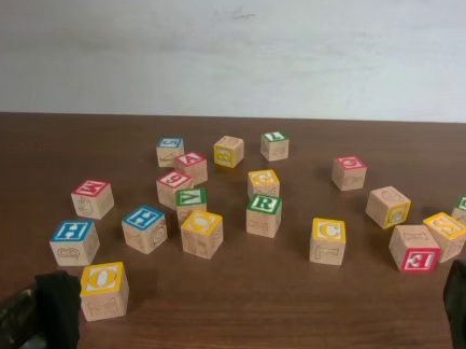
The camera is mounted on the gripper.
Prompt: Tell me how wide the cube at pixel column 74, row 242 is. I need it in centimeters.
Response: 4.2 centimeters

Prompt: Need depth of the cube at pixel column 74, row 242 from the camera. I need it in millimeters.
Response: 307 millimeters

